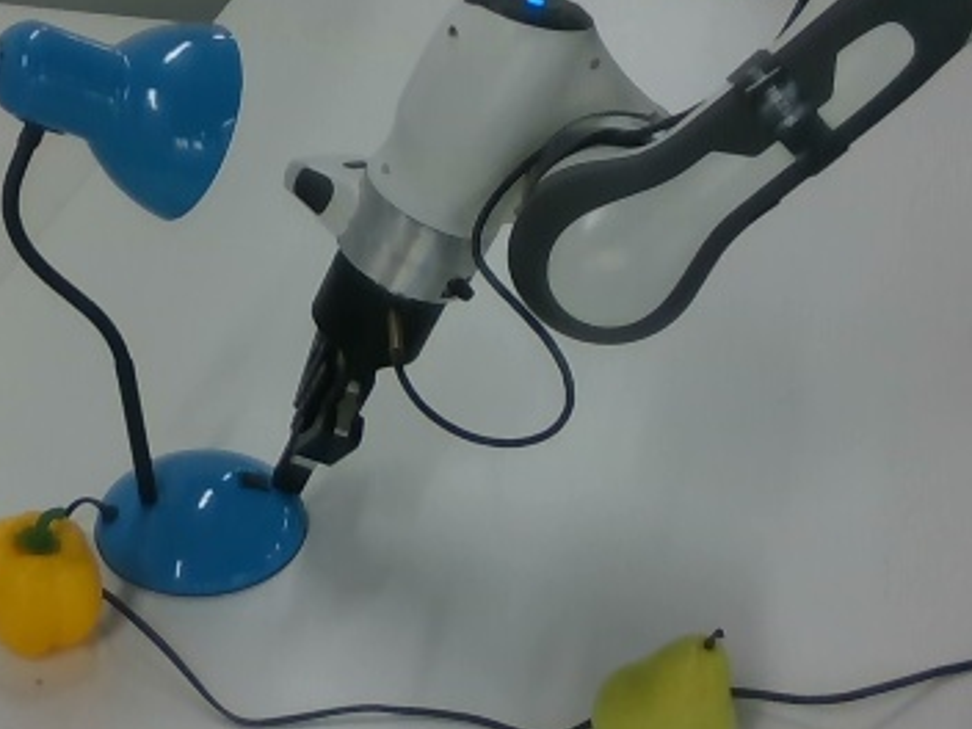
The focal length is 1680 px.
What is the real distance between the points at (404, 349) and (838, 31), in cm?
31.4
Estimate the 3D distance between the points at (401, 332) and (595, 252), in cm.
17.5
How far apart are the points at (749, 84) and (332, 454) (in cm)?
34.3
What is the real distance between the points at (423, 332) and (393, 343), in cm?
2.1
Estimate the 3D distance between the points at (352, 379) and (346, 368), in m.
0.008
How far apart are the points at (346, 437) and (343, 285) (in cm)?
9.2
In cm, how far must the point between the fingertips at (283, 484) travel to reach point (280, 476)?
1.6
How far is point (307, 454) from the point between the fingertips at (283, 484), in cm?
5.9
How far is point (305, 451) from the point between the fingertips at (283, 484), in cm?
7.1
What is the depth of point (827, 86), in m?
0.82
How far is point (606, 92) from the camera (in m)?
0.92
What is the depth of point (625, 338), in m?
0.89
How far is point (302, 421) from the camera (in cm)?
106.2
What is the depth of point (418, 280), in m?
0.97
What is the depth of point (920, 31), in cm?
80.5
